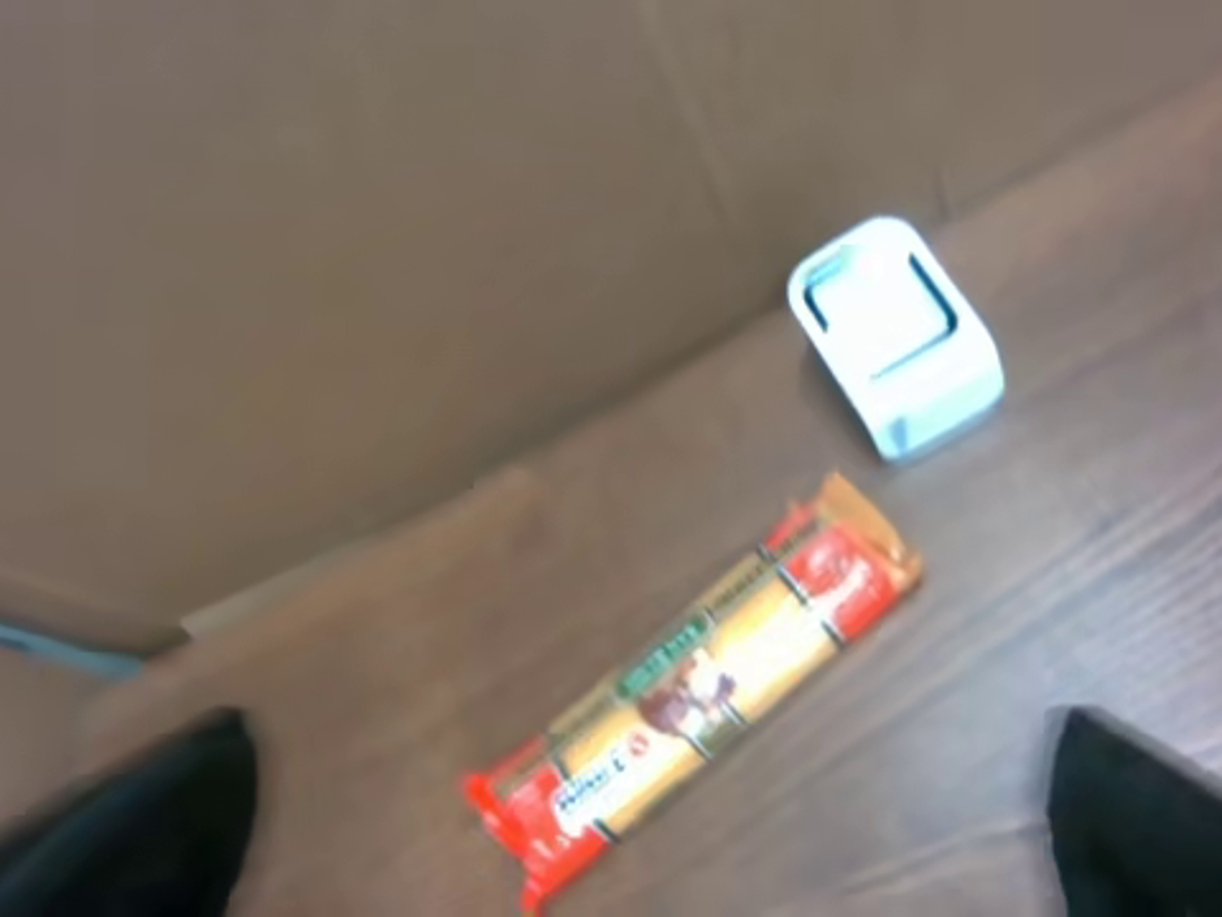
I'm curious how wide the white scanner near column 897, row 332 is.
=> 9.3 cm.
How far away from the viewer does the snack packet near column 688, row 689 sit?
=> 51.6 cm.
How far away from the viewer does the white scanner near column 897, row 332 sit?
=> 50.6 cm.
